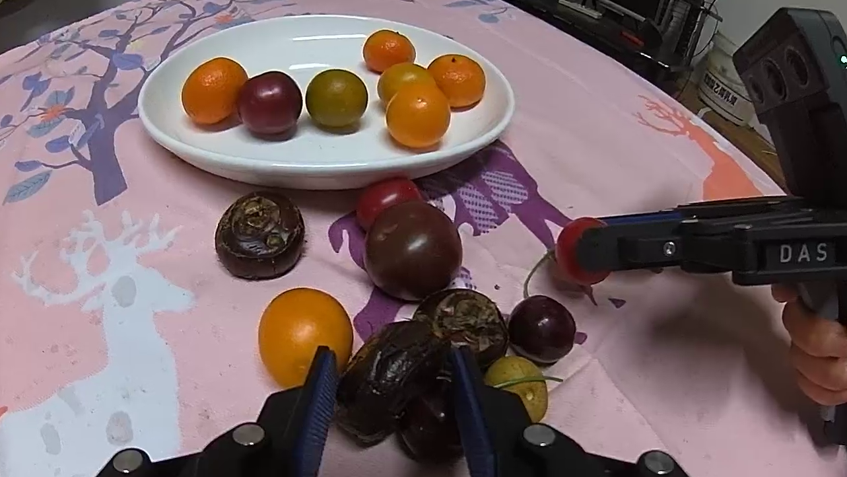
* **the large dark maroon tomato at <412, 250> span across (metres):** 0.04
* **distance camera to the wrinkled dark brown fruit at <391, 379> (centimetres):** 11
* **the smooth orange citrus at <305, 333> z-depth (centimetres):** 13
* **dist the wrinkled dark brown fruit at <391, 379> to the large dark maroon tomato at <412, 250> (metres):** 0.06
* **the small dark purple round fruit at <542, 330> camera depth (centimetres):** 15
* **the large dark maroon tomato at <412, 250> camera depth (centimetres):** 16
